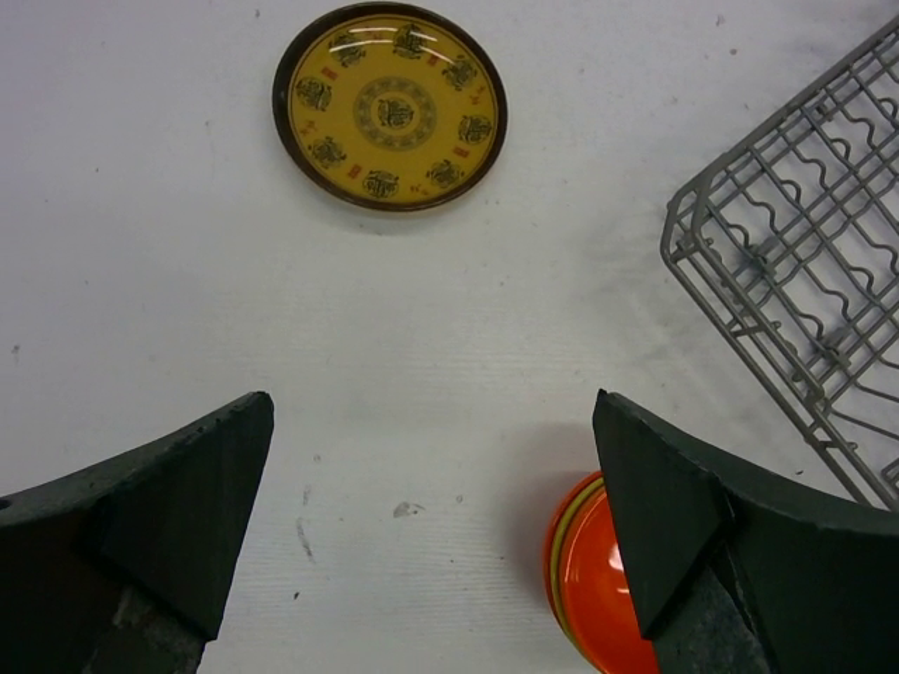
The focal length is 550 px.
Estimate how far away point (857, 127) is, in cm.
42.5
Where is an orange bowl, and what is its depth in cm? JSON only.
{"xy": [597, 607], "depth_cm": 28.1}
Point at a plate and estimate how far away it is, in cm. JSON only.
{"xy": [388, 98], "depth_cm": 36.6}
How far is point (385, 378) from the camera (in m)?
0.352
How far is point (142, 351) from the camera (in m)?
0.336
